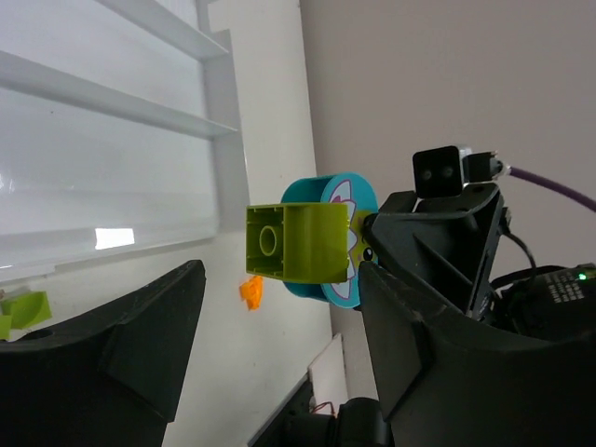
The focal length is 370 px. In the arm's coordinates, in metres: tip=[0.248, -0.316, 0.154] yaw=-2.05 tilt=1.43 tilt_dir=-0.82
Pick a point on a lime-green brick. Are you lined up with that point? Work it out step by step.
Lime-green brick: pixel (296, 241)
Going straight down, the gripper lands at: (285, 268)
Error right in the picture ~ -0.005 m, after correcting for the viewing angle (in raw pixels, the point is right of the landing spot)
Error up in the picture ~ 0.009 m
Picture right, in the arm's axes = (cos(yaw), sin(yaw)) = (cos(-2.05), sin(-2.05)) = (-0.461, -0.887)
Picture up, in the arm's axes = (-sin(yaw), cos(yaw)) = (0.887, -0.461)
Move = error right * picture right + error up * picture up = -0.005 * (-0.461, -0.887) + 0.009 * (0.887, -0.461) = (0.010, 0.000) m
Goal = tip + move = (0.248, -0.316) + (0.010, 0.000) = (0.258, -0.316) m
Distance to move = sqrt(0.010**2 + 0.000**2) = 0.010 m
Lined up (within 0.02 m)? 0.010 < 0.02, so yes
